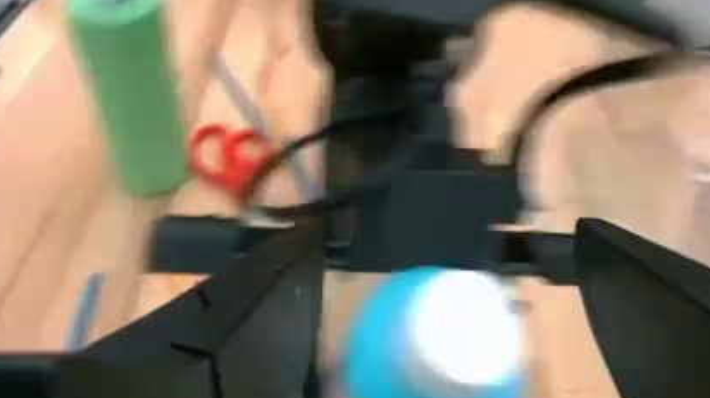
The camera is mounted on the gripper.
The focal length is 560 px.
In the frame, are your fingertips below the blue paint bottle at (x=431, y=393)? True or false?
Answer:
False.
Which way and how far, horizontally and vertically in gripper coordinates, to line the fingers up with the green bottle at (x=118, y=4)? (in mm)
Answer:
You'd move 154 mm to the left and 23 mm up.
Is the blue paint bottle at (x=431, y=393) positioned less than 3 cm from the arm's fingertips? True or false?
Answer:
False
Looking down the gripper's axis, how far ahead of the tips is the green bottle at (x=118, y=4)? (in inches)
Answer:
Something like 7.8 in.
